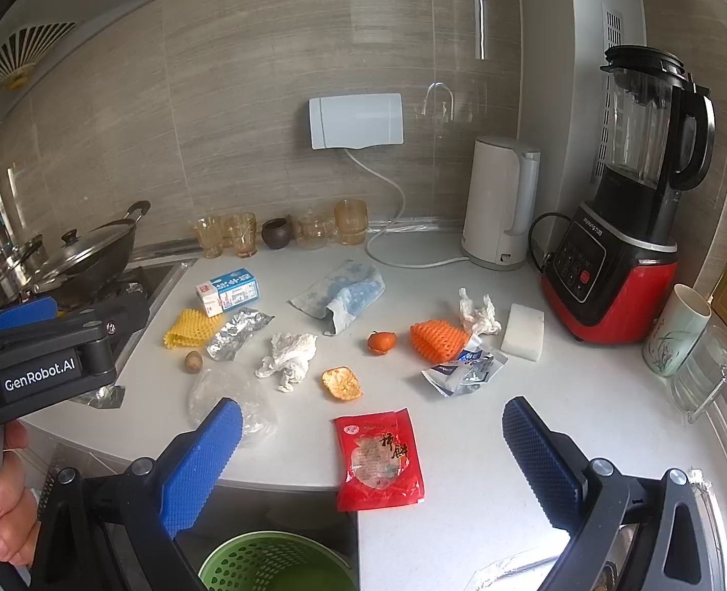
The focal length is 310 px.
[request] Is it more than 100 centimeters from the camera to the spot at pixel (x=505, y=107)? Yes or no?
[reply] No.
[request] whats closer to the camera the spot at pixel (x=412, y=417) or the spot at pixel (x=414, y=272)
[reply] spot at pixel (x=412, y=417)
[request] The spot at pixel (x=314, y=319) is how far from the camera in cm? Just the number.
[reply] 50.9
